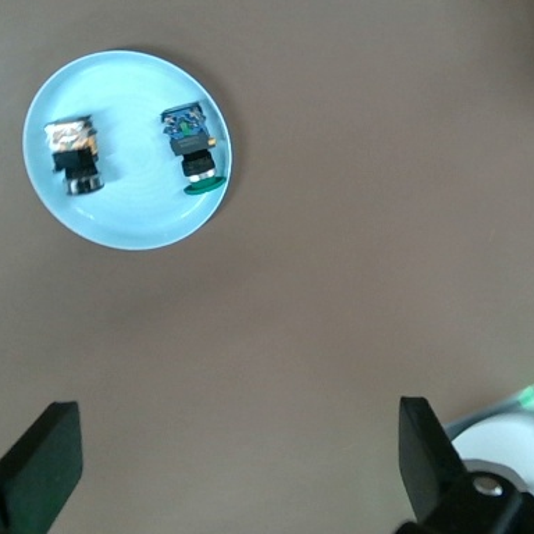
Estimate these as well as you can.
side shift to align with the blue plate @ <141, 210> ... left 122 mm
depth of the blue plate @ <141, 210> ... 522 mm
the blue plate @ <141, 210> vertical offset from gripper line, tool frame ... up 26 mm
